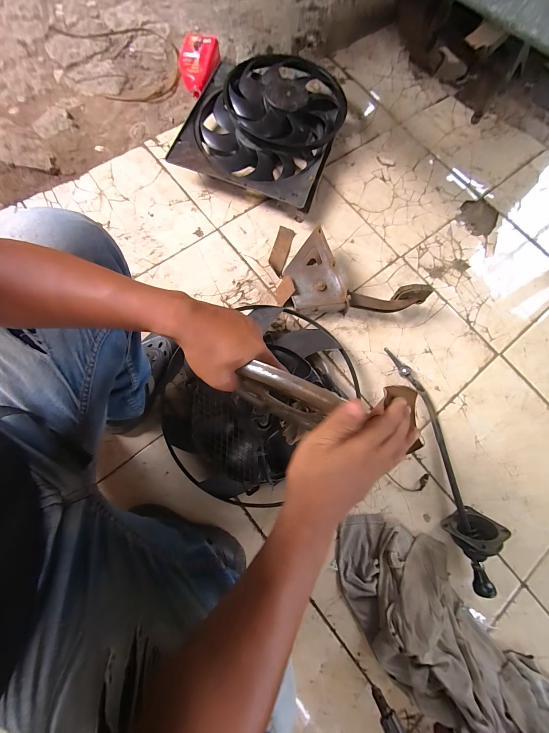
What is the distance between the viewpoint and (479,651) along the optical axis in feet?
1.879

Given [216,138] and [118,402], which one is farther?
[216,138]

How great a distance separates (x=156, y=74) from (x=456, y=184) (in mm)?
1067

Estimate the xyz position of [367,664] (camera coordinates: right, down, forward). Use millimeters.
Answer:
(197, 633, 584)

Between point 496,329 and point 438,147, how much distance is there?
662 mm

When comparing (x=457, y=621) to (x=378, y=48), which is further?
(x=378, y=48)

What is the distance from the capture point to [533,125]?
95.6 centimetres

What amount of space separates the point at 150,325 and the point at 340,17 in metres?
1.468

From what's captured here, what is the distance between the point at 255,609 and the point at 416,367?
0.696 meters

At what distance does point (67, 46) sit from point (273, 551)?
149.4 cm

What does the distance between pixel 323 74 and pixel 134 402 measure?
3.634 feet

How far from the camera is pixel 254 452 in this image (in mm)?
555

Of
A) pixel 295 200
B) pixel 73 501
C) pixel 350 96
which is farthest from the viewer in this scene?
pixel 350 96

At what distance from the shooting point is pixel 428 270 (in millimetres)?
834

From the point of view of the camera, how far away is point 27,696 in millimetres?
255

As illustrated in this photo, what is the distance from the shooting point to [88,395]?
367 mm

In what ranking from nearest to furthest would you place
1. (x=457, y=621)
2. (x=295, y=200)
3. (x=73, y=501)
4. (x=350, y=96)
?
1. (x=73, y=501)
2. (x=457, y=621)
3. (x=295, y=200)
4. (x=350, y=96)

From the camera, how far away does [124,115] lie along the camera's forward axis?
0.858 metres

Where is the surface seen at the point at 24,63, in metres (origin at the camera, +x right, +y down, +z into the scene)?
(-0.752, -0.911, 0.826)

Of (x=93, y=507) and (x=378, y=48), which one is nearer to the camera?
(x=93, y=507)

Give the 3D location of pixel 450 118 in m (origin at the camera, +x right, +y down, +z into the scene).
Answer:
(0.613, -0.864, 0.956)

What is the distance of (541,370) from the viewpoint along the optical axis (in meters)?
0.754

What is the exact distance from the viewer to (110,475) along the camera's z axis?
0.618m
